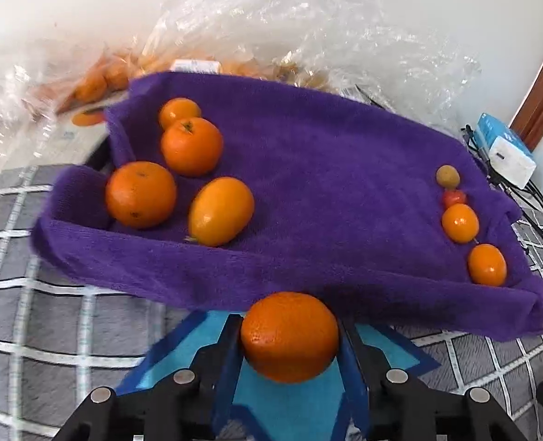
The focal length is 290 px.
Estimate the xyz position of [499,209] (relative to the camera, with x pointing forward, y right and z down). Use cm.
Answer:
(19.6, 20.3, -1.6)

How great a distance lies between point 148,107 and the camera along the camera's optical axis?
208 mm

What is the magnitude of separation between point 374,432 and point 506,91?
64.1 cm

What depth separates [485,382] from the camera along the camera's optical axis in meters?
0.125

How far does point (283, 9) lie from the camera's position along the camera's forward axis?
279 millimetres

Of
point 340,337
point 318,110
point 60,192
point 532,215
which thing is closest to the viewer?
point 340,337

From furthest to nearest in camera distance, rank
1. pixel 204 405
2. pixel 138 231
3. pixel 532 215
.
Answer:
pixel 532 215, pixel 138 231, pixel 204 405

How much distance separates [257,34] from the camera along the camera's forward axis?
291mm

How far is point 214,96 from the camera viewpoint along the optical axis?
246 mm

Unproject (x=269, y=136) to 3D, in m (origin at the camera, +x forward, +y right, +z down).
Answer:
(0.242, -0.002, -0.073)

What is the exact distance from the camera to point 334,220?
0.188m

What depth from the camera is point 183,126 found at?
0.173 metres

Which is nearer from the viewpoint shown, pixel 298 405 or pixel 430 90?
pixel 298 405

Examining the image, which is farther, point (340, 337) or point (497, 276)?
point (497, 276)

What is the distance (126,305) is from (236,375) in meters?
0.074

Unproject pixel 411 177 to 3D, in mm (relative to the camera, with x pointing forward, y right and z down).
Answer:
(244, 130, -43)

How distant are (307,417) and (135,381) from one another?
82mm

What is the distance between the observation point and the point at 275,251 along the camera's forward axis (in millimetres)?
162

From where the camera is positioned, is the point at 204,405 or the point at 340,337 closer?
the point at 204,405

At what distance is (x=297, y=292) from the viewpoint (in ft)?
0.399

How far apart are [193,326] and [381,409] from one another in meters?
0.098

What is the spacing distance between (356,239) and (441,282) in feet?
0.214

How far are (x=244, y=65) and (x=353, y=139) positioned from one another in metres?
0.144
